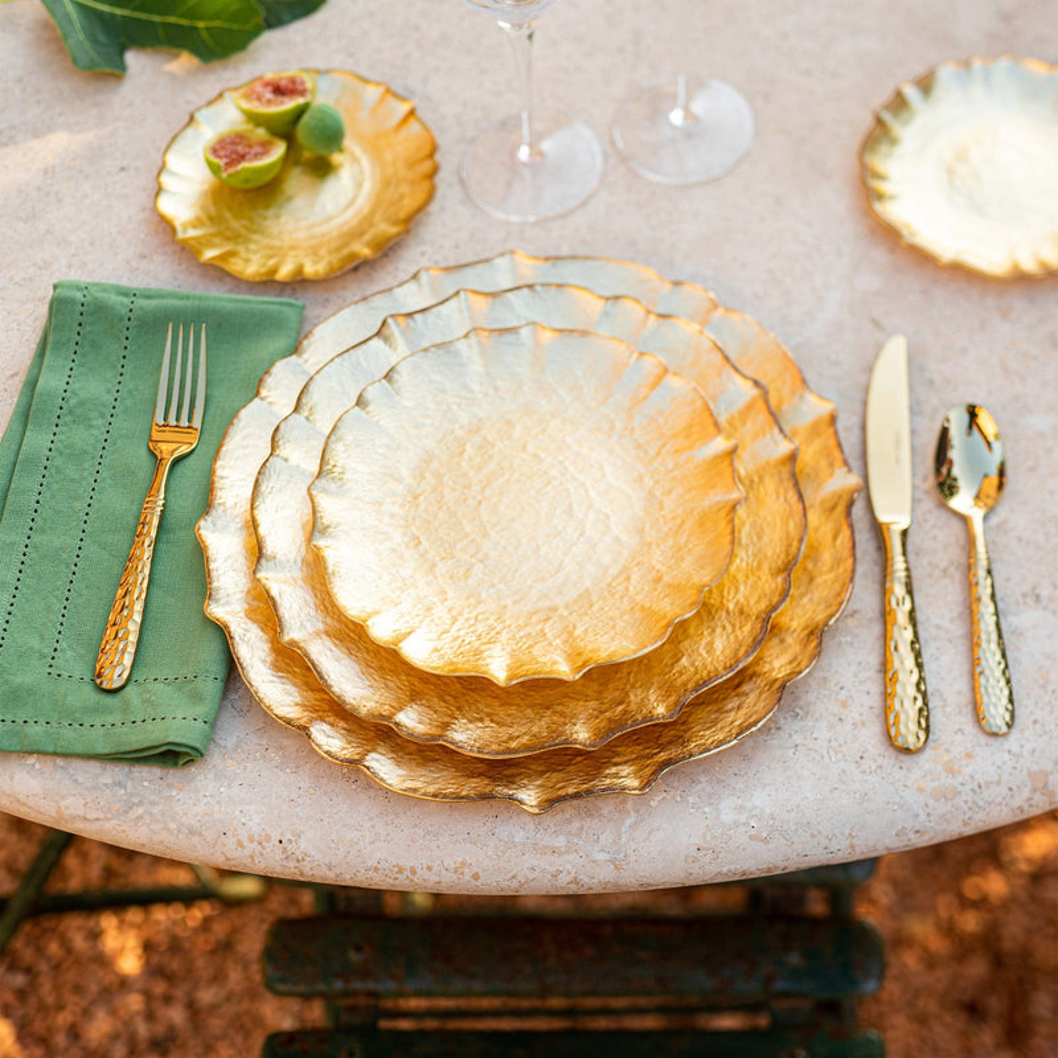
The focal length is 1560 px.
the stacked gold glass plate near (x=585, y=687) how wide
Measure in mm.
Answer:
~303 millimetres
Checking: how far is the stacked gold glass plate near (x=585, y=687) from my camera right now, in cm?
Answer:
~71.3 centimetres
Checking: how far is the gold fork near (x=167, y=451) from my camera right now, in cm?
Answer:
~80.5 centimetres
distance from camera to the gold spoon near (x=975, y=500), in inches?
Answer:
~31.4 inches
